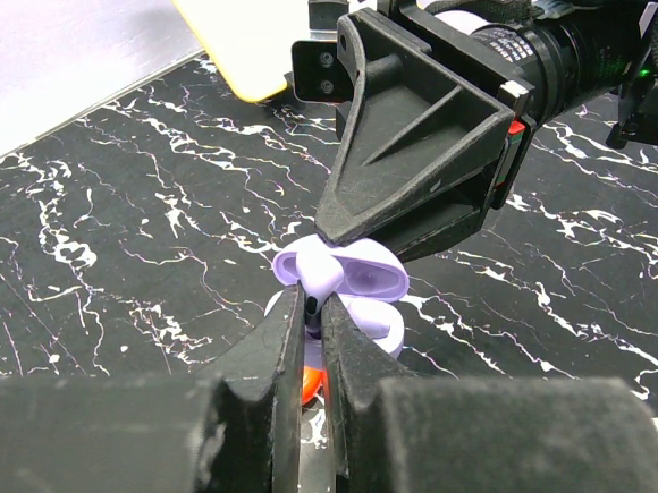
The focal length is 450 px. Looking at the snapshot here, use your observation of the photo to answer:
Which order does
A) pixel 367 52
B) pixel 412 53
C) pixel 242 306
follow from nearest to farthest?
pixel 412 53, pixel 367 52, pixel 242 306

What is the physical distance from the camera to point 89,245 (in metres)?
0.37

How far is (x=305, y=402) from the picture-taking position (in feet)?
0.91

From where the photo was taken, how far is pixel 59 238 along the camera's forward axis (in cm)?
38.0

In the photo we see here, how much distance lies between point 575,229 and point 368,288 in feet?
1.00

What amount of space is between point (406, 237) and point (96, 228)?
0.31 metres

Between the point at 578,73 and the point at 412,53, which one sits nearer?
the point at 412,53

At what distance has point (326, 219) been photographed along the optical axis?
0.15 m

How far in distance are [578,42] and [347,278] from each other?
6.45 inches

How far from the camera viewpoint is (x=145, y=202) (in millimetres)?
409

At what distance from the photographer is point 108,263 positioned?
0.36 meters

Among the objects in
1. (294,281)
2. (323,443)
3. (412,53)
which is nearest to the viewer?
(294,281)

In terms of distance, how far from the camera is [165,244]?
0.38 m

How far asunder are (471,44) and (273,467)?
0.600 feet

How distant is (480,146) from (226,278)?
24.2cm

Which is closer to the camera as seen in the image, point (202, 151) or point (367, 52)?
point (367, 52)

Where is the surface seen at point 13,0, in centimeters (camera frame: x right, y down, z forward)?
(-31.3, -24.4, 42.8)

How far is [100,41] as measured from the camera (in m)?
0.52

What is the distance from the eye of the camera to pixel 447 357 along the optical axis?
0.31 meters

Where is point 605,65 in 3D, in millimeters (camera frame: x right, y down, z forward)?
(136, -89, 220)

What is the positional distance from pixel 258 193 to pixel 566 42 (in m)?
0.28

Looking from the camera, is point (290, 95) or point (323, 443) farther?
point (290, 95)

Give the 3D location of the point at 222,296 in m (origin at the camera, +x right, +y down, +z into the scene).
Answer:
(-0.082, 0.038, 0.342)
